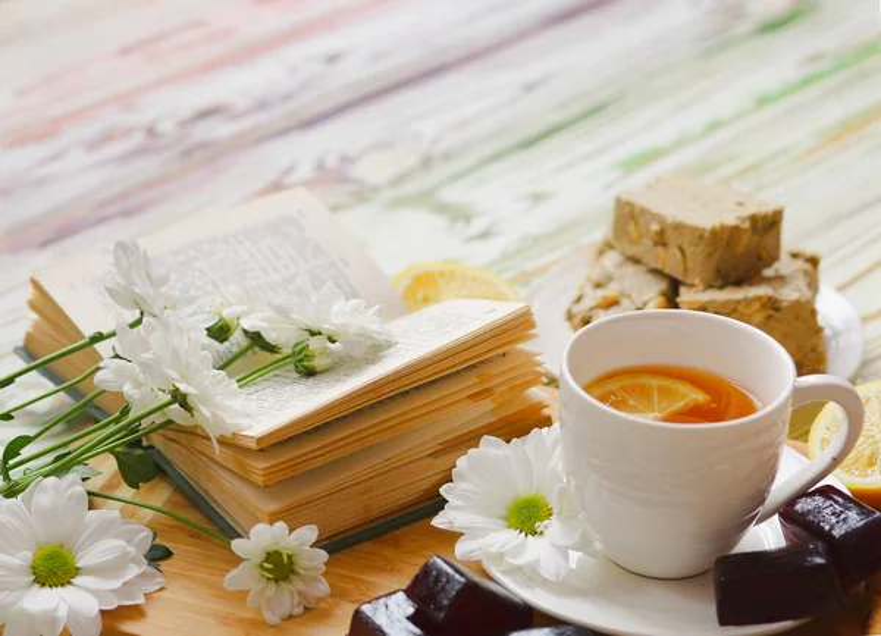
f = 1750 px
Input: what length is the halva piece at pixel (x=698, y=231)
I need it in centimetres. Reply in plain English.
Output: 7.9 cm end to end.
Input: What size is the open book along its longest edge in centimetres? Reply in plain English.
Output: 20.6 cm, roughly.
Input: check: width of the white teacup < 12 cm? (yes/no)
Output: Yes
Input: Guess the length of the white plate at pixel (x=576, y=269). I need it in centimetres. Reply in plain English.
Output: It measures roughly 16.4 cm.
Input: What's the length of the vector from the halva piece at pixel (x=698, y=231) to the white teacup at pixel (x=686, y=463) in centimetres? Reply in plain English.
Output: The distance is about 24.2 cm.
